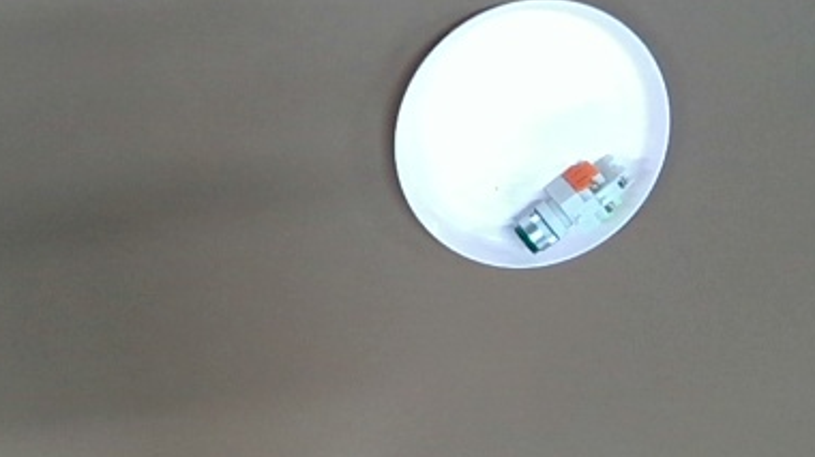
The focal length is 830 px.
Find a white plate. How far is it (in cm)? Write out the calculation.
Location: (543, 86)
Edges: (395, 134), (668, 134)
Size in the image = 668 − 395 = 273 px
Actual size ≈ 18.5 cm
Distance = focal length × actual size ÷ size in the image = 830 × 18.5 ÷ 273 = 56.2 cm
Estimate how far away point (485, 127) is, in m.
0.56
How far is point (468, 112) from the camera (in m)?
0.56
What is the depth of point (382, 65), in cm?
54.9
